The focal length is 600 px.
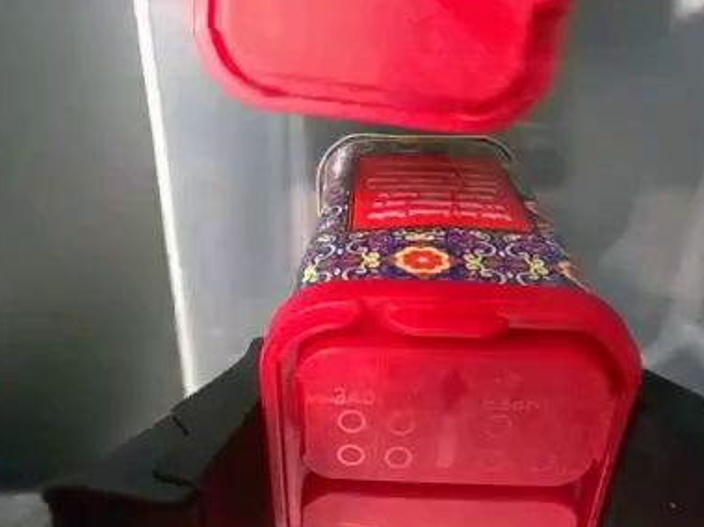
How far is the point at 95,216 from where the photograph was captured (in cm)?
18.3

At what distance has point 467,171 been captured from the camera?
0.116 metres

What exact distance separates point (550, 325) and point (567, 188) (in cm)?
11.1

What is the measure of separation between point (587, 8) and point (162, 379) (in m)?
0.173

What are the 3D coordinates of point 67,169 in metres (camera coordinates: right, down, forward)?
(-0.083, -0.027, 0.177)

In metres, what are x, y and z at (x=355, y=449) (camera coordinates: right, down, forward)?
(0.000, 0.022, 0.071)

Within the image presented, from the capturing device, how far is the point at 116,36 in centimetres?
16.0

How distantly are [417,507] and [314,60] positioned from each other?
5.9cm

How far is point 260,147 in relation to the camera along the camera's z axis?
0.171 meters

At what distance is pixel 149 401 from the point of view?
0.698ft

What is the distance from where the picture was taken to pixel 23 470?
9.04 inches

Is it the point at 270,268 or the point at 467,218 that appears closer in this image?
the point at 467,218

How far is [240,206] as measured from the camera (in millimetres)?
179

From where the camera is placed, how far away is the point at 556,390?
0.068 meters

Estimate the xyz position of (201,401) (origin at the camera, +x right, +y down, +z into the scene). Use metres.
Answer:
(-0.019, 0.018, 0.077)

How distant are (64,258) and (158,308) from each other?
0.033 metres

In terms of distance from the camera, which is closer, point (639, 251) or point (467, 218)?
point (467, 218)

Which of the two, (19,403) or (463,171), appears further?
(19,403)

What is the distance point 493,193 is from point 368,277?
0.041 metres

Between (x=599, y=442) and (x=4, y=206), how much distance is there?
0.587 feet

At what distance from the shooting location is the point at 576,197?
16.8cm

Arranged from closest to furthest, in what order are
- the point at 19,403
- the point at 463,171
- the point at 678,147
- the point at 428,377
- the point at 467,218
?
the point at 428,377, the point at 467,218, the point at 463,171, the point at 678,147, the point at 19,403

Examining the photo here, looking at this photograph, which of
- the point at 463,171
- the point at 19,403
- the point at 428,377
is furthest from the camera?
the point at 19,403
